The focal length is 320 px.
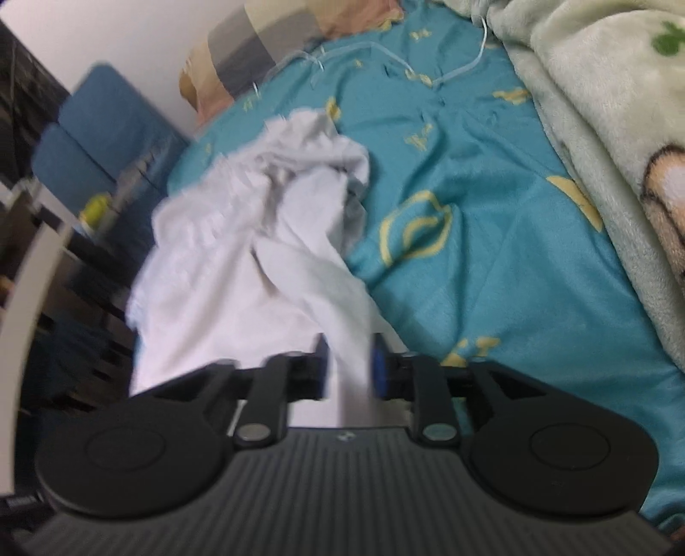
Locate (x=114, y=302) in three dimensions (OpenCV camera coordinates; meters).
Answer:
(-1.166, 0.196, 1.271)

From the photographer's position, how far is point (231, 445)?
54 mm

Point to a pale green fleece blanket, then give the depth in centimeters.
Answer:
[600, 128], 13.9 centimeters

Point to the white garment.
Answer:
(239, 265)

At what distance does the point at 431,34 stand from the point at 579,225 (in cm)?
53.0

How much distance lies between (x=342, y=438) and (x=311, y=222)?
0.250 m

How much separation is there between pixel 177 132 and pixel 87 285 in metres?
0.765

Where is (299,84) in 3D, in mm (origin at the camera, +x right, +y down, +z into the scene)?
(-104, -391, 612)

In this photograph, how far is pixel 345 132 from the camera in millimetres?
415

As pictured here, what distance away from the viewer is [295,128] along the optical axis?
39.3cm

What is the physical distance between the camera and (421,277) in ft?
0.795

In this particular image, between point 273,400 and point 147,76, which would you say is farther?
point 147,76

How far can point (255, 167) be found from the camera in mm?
348

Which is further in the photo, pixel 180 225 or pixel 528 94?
pixel 180 225

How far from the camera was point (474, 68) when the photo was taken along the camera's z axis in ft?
1.238

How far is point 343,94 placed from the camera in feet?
1.610

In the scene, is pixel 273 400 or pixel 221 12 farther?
pixel 221 12

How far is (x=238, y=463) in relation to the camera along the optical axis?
1.84 inches
